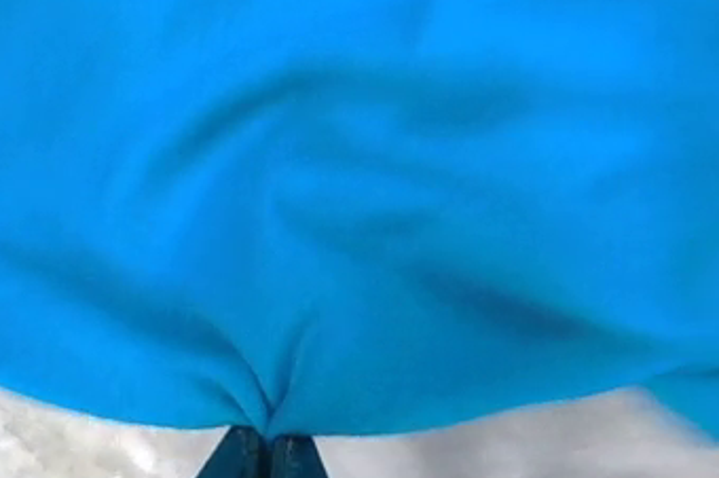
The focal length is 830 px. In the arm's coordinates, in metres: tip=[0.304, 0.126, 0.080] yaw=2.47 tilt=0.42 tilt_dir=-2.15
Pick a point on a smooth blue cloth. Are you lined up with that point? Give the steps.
Smooth blue cloth: pixel (322, 134)
Where the gripper would land: (287, 327)
Error right in the picture ≈ 0.008 m
Error up in the picture ≈ 0.042 m
Picture right, in the arm's axes = (cos(yaw), sin(yaw)) = (cos(2.47), sin(2.47)) = (-0.783, 0.622)
Picture up, in the arm's axes = (-sin(yaw), cos(yaw)) = (-0.622, -0.783)
Move = error right * picture right + error up * picture up = 0.008 * (-0.783, 0.622) + 0.042 * (-0.622, -0.783) = (-0.032, -0.028) m
Goal = tip + move = (0.304, 0.126) + (-0.032, -0.028) = (0.272, 0.098) m
Distance to move = sqrt((-0.032)^2 + (-0.028)^2) = 0.043 m
Lined up (within 0.02 m)? 0.043 >= 0.02, so no
